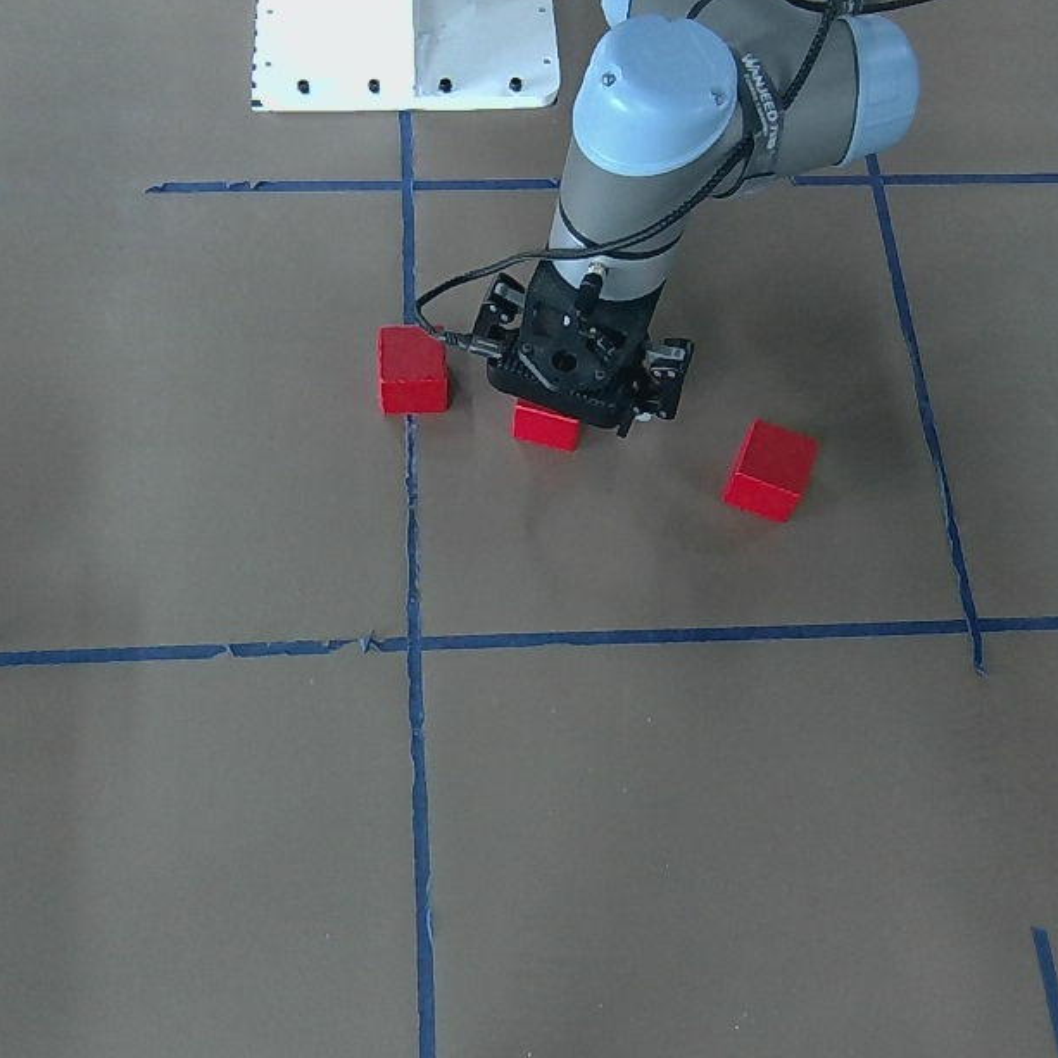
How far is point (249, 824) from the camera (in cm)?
78.1
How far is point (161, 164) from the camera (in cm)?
99.4
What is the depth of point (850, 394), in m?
0.930
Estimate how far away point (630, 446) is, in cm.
90.6
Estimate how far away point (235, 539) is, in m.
0.860
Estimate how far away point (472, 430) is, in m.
0.903
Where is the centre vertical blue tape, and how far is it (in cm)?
(423, 867), 77.6 cm
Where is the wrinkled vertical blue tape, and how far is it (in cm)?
(887, 242), 99.7 cm
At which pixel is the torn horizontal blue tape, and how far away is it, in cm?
(95, 654), 82.0 cm
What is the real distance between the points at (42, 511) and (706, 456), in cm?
49.2
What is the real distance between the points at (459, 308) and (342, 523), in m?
0.205
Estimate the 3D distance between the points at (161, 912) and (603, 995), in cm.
28.3
